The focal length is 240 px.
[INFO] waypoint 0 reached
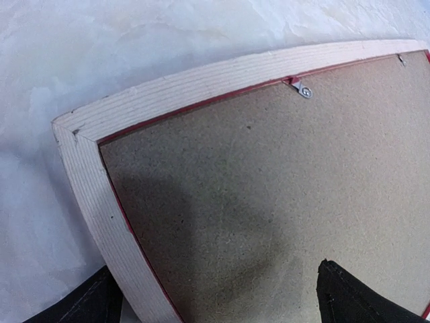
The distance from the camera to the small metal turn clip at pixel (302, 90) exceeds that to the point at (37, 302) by 5.8 cm.
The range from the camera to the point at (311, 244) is 13.1 cm.
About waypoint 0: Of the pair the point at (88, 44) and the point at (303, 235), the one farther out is the point at (303, 235).
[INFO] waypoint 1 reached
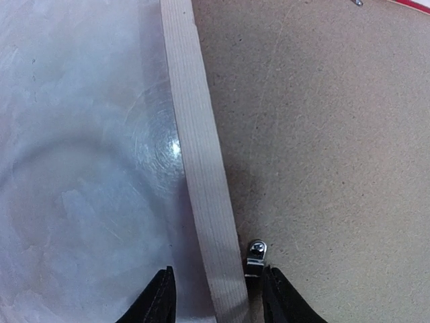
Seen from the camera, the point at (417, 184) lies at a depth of 11.1 cm.
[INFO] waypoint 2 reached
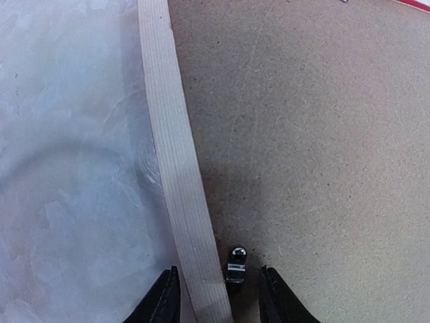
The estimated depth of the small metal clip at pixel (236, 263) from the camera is 10.3 cm.
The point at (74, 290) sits 9.8 cm from the camera.
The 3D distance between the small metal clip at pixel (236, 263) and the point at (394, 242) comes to 10.1 cm.
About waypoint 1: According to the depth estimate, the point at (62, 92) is 10.7 cm from the camera.
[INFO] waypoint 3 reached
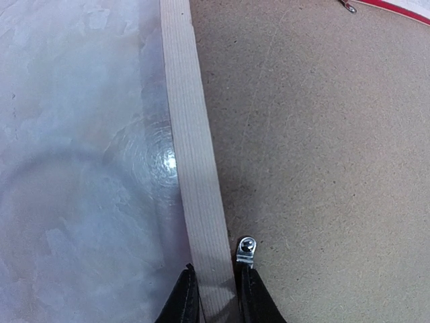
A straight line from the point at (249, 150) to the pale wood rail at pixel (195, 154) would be 2.5 cm long.
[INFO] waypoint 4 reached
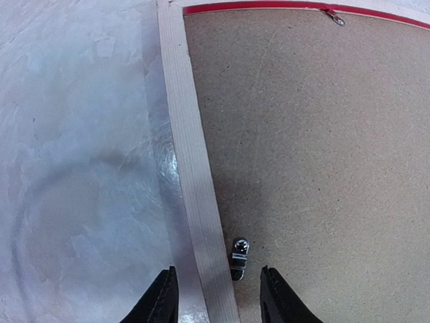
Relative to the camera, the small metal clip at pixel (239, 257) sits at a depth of 12.1 cm.
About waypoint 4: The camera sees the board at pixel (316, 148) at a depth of 12.9 cm.
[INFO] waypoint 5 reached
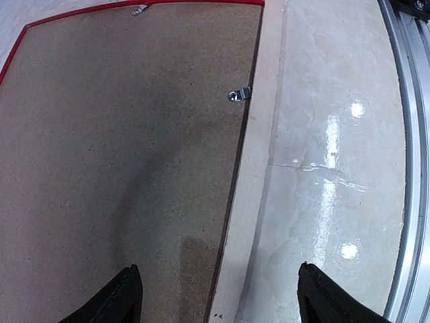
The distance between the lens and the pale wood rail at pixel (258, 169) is 14.5 cm.
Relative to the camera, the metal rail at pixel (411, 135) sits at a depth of 14.5 cm.
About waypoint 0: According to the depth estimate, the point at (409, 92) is 19.1 cm from the camera.
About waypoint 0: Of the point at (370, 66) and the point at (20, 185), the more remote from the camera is the point at (370, 66).
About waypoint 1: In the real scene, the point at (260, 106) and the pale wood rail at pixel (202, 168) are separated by 4.2 cm, point to point.
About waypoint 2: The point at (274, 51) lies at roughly 11.7 cm from the camera.
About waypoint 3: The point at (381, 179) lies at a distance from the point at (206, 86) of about 10.8 cm.
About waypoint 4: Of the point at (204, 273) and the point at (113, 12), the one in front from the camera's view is the point at (204, 273).
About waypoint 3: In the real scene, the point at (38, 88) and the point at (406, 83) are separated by 23.5 cm, point to point.
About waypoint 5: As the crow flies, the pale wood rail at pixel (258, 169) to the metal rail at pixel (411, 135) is 13.4 cm.
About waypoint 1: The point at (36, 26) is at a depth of 10.8 cm.
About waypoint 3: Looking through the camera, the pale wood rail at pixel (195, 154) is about 10.4 cm away.
